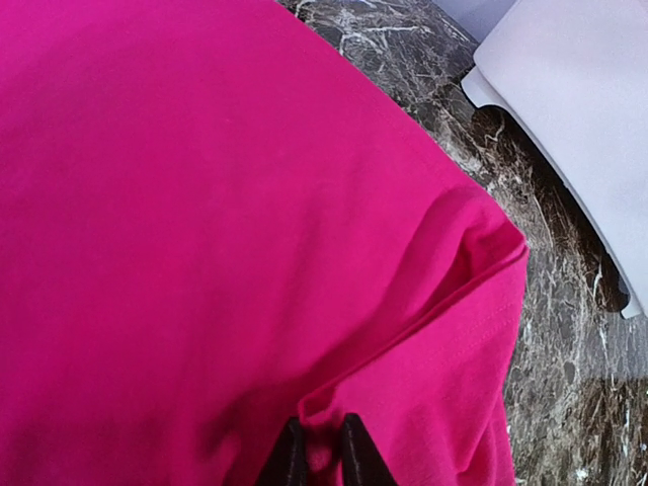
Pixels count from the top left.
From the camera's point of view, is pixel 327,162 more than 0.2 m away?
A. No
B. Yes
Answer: A
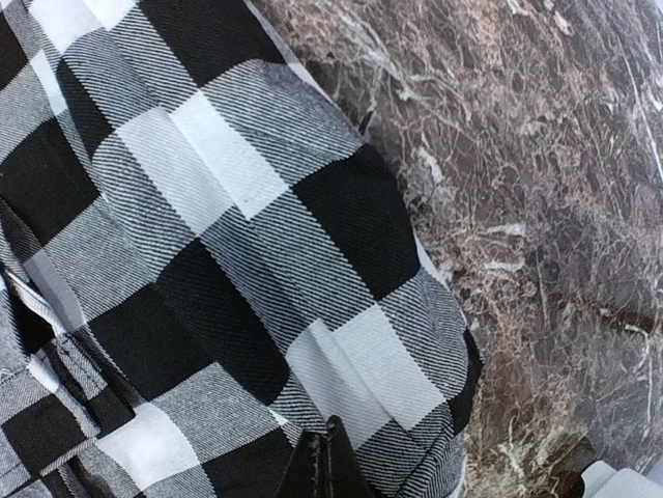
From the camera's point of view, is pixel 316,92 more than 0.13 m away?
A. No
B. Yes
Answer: A
